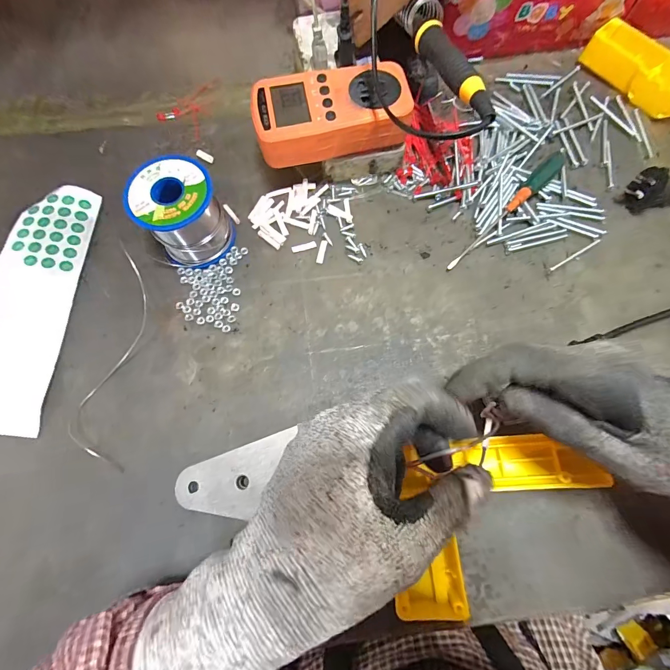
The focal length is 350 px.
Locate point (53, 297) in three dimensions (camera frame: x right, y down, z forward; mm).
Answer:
(-238, -32, 299)

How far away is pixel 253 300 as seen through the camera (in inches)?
12.08

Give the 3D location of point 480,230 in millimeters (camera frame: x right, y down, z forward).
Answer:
(131, -94, 318)

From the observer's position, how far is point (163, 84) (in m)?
0.38

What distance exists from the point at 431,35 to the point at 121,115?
12.36 inches

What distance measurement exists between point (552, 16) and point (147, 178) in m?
0.41

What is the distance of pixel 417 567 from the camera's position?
142 mm

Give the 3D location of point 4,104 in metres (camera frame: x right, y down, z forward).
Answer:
(-0.354, -0.247, 0.379)

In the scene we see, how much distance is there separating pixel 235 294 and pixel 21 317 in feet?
0.57

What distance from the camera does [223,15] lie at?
414 millimetres

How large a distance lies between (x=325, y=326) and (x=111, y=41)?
0.43 meters

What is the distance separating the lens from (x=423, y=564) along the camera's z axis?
14.3 cm

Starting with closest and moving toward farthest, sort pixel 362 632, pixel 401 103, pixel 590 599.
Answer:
pixel 590 599, pixel 401 103, pixel 362 632

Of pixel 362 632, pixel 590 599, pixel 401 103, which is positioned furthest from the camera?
pixel 362 632

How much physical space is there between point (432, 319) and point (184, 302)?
0.21 m

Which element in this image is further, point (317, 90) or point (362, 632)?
point (362, 632)

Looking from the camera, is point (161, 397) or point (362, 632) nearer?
point (161, 397)

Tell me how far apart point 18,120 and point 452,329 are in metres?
0.49

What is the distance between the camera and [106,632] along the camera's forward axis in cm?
14.6

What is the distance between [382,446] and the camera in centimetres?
15.0

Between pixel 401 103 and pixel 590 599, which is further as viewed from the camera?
pixel 401 103

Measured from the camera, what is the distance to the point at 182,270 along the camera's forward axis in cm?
31.2

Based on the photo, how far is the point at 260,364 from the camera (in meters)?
0.29
